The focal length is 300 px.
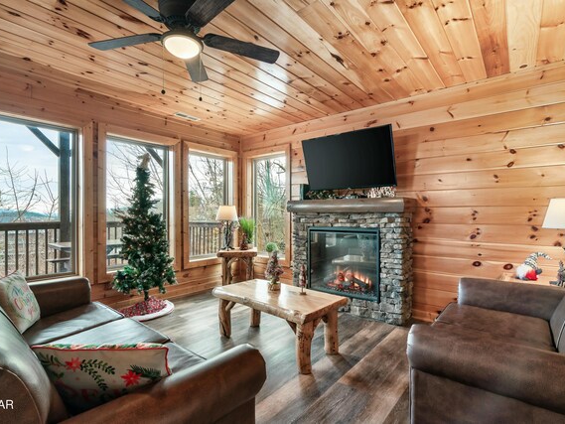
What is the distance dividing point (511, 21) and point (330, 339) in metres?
2.80

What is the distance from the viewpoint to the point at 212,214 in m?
5.14

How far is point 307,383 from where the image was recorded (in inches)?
85.6

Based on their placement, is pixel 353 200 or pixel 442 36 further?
pixel 353 200

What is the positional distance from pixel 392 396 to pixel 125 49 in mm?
3390

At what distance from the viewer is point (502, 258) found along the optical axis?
2.97 meters

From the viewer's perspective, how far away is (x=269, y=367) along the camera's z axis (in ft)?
7.86

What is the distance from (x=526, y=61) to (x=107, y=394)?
12.4ft

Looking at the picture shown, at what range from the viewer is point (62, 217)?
3.58m

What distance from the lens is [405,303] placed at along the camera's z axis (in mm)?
3351

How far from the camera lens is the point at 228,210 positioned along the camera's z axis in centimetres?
455

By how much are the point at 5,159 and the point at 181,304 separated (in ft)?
8.26

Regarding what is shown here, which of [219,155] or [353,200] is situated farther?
[219,155]

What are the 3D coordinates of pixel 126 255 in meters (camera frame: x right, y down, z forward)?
(-1.84, 0.52, 3.59)

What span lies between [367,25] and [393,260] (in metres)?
2.32

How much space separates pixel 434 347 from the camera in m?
1.35

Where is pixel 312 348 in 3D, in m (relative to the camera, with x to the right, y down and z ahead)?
(0.27, 1.25, 2.76)

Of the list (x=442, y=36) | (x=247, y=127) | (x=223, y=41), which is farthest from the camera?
(x=247, y=127)

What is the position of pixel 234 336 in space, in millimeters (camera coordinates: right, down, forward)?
(-471, 1228, 2984)

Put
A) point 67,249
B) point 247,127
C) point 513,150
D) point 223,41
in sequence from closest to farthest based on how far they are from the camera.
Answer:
point 223,41
point 513,150
point 67,249
point 247,127

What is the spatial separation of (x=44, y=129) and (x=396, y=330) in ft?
14.7

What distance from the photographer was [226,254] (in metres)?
4.51

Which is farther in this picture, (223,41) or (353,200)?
(353,200)
